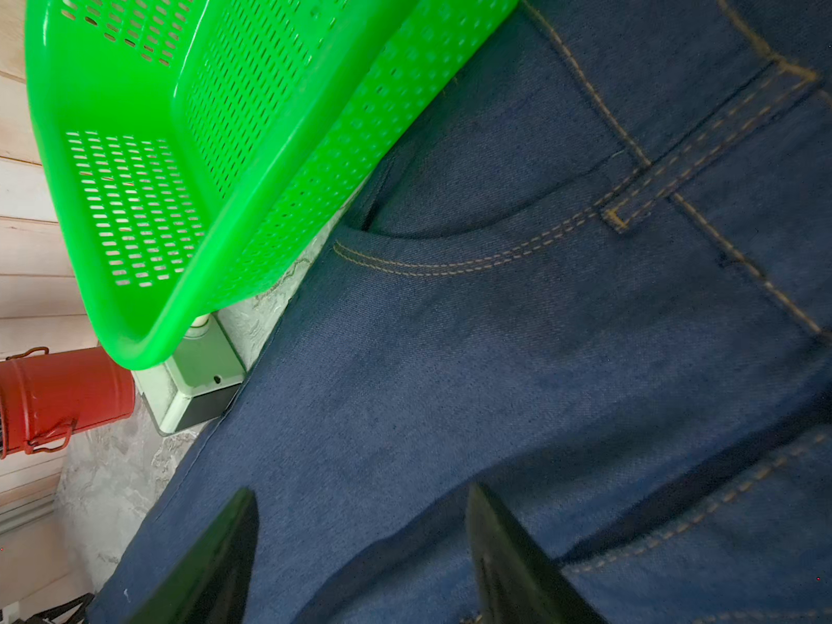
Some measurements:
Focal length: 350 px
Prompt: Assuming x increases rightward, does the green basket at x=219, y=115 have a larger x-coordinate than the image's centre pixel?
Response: no

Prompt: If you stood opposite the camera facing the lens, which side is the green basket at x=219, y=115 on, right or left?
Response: right

